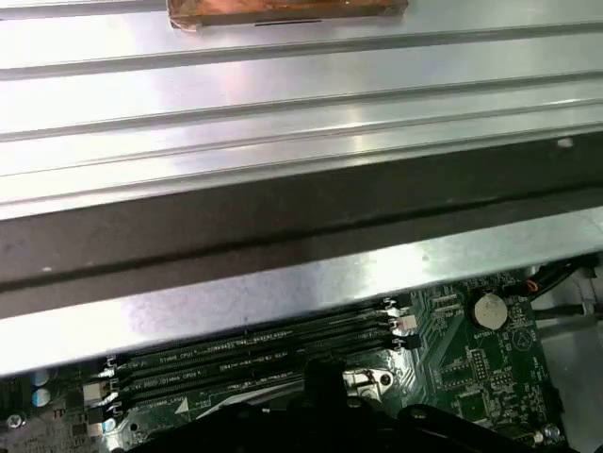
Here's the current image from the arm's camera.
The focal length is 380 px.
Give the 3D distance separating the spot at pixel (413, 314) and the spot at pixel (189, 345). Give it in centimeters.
12.0 cm
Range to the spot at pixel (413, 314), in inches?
8.1 in
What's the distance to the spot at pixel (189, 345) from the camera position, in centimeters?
18.4 cm
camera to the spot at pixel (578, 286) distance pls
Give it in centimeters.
24.2 cm
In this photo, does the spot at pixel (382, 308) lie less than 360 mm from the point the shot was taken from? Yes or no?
Yes
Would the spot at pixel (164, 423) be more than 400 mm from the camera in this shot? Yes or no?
No
